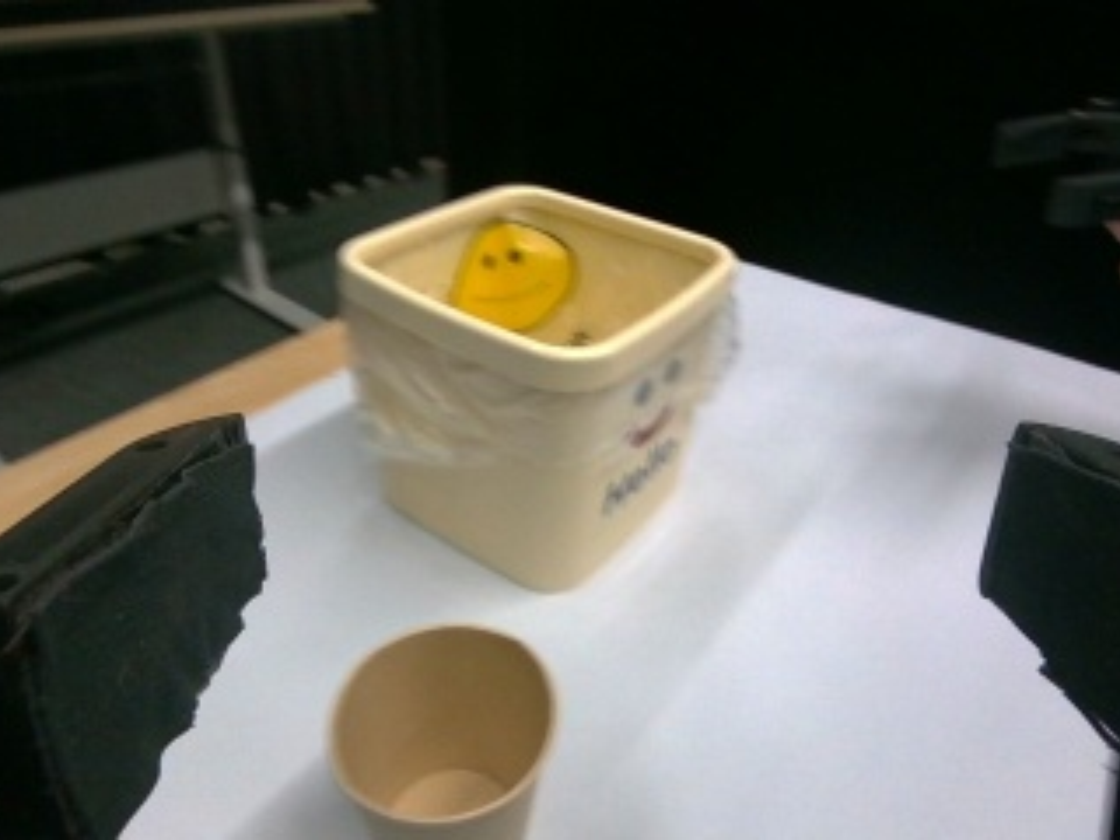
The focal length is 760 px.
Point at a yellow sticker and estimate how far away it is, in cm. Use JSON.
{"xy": [516, 271], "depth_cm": 46.6}
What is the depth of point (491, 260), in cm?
46.5
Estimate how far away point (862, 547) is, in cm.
43.2
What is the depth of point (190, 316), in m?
2.016
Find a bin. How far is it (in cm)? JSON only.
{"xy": [526, 425], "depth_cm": 33.3}
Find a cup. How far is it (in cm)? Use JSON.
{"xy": [442, 712], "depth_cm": 29.1}
